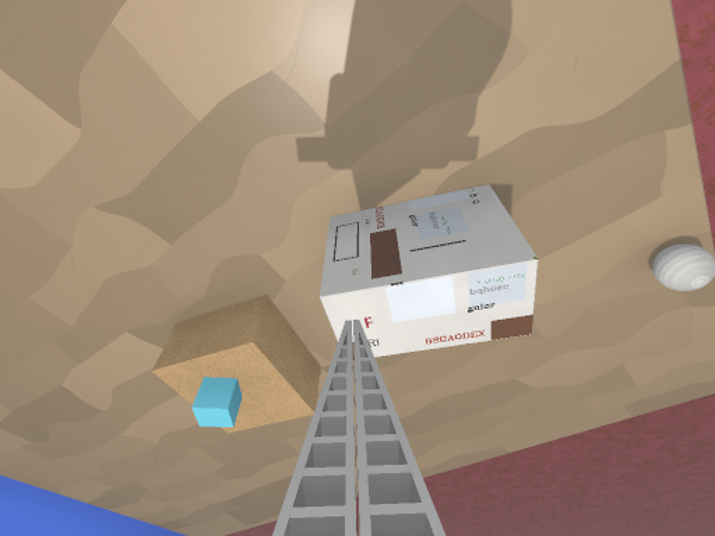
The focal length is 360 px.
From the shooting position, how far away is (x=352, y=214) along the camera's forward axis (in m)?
0.293

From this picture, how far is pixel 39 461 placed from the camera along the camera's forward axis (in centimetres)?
57.8

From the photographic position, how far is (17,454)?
0.563 m

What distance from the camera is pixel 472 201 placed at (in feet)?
0.869

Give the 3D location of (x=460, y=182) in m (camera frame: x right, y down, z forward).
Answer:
(0.080, -0.067, 0.279)

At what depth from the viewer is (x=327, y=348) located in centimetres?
40.2

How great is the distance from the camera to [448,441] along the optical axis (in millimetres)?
530

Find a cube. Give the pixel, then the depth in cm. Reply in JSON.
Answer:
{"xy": [217, 402], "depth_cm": 31.4}

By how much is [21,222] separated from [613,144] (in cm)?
47.4

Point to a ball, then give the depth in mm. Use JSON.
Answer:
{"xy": [684, 267], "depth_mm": 288}

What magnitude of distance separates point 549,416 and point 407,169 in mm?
413

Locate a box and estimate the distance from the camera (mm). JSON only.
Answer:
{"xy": [430, 272], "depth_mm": 214}

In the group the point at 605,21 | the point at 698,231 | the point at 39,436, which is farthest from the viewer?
the point at 39,436

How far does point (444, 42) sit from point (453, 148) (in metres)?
0.068

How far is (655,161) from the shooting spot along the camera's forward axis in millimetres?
268

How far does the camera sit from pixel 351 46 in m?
0.224

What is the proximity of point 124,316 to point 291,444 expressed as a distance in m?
0.306

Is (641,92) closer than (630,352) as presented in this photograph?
Yes

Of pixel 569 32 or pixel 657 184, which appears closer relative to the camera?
pixel 569 32

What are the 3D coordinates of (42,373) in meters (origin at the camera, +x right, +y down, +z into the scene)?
(-0.379, 0.127, 0.434)
